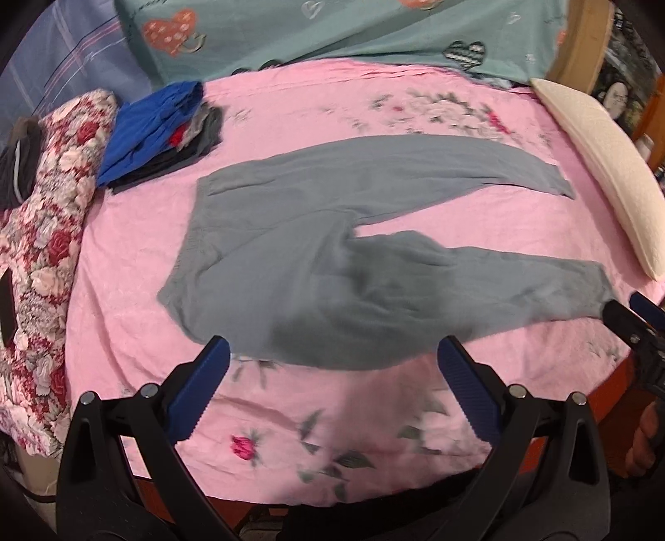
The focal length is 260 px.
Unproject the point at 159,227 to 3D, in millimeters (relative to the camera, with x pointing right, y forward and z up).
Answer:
(-270, 331, 57)

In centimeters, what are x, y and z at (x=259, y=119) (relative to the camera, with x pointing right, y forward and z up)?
(-14.1, 42.0, 27.8)

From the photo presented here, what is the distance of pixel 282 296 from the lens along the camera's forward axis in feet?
0.89

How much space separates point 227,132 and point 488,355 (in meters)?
0.54

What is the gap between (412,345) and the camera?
24.1cm

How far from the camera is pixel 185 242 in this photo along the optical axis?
30.5cm

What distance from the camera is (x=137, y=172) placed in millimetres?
345

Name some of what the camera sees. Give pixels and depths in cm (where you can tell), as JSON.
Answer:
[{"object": "cream pillow", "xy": [607, 162]}, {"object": "pink floral bedsheet", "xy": [133, 291], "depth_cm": 28.6}, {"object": "grey pants", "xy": [333, 258], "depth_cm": 28.4}]

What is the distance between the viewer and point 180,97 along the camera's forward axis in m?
0.29

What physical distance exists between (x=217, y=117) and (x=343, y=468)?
580mm

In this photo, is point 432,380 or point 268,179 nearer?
point 432,380

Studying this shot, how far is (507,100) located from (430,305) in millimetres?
679

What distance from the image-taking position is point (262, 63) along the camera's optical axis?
0.46 m

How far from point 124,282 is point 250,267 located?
0.736 feet

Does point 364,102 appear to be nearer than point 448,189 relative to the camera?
No

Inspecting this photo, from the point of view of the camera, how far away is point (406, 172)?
349mm

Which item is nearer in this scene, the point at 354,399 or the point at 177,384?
the point at 177,384

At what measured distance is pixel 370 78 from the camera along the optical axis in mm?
463
